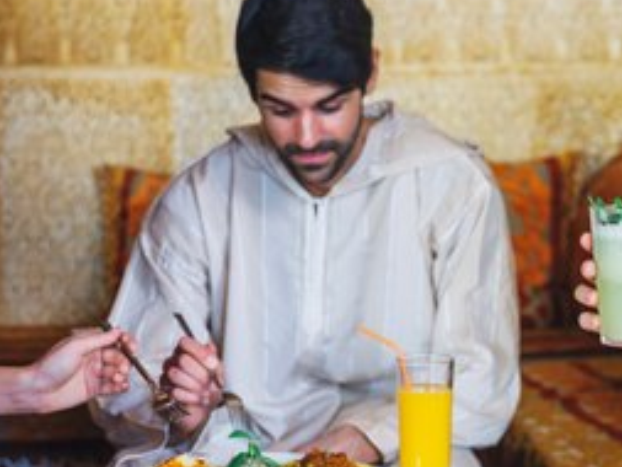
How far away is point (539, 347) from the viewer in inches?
207

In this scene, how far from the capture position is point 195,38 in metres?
5.82

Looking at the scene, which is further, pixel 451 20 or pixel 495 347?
pixel 451 20

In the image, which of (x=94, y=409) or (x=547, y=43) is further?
(x=547, y=43)

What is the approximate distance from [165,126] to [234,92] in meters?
0.26

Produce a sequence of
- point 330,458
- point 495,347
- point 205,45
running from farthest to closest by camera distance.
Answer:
point 205,45 > point 495,347 > point 330,458

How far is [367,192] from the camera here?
3494 millimetres

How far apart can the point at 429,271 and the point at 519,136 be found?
2543 mm

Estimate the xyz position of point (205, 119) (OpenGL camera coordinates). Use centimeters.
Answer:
(-35, 38, -579)

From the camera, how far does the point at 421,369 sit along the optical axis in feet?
8.26

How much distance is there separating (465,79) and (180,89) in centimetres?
96

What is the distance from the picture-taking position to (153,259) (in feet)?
11.7

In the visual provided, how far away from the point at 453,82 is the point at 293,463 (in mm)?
3571

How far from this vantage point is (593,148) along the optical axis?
233 inches

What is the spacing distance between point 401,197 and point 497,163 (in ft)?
7.80

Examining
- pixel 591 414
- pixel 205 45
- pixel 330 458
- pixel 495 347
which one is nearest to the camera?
pixel 330 458

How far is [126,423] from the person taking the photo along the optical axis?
3.35 metres

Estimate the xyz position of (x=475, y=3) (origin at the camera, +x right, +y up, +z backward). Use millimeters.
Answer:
(558, 778, -5902)

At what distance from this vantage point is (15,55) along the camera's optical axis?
19.0ft

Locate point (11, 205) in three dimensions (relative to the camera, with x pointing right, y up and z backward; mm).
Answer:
(-993, 94, -5802)

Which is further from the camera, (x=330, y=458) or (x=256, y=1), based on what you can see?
(x=256, y=1)

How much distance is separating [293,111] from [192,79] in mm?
2541

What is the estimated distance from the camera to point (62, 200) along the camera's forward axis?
5824mm
